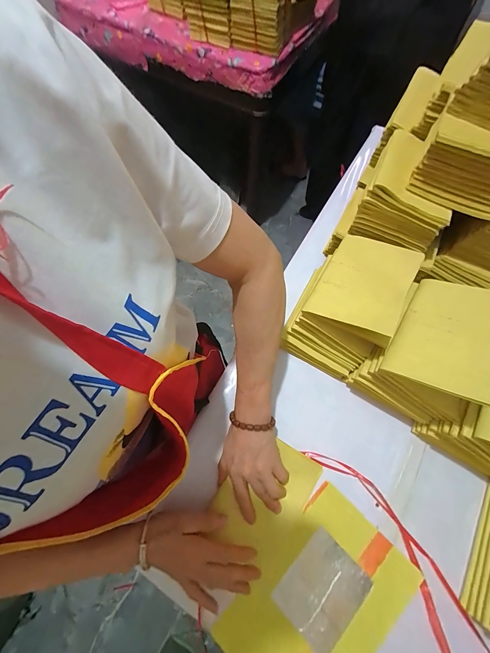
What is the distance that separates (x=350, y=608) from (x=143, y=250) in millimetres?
486

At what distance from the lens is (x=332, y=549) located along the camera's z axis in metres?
0.36

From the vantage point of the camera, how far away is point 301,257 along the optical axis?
0.81 m

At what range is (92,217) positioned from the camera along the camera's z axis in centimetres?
16.5

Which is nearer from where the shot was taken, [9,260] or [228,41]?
[9,260]

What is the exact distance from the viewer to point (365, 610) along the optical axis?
33.3 centimetres

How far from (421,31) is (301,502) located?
133.0 centimetres

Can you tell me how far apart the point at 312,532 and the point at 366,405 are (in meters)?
0.20

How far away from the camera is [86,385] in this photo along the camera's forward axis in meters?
0.17

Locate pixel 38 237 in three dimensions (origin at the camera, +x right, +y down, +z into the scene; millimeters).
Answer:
(-110, -47, 141)

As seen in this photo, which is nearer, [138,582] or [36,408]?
[36,408]

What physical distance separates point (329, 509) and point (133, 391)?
348 millimetres

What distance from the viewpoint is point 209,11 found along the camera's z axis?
0.87 metres

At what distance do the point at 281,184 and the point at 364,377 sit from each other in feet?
6.09

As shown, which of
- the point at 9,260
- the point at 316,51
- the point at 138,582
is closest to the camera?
the point at 9,260

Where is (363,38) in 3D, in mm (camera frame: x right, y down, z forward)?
(441, -1069, 983)

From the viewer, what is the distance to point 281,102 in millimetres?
1544

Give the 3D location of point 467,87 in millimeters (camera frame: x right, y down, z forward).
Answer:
(260, -279, 309)

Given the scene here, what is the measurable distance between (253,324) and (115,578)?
1.37 m

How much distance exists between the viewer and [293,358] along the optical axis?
45.6 centimetres

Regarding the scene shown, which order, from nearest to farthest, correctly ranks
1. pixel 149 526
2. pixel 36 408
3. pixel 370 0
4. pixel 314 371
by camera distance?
pixel 36 408 → pixel 149 526 → pixel 314 371 → pixel 370 0

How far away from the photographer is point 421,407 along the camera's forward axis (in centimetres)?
36.0

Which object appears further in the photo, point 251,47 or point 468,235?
point 251,47
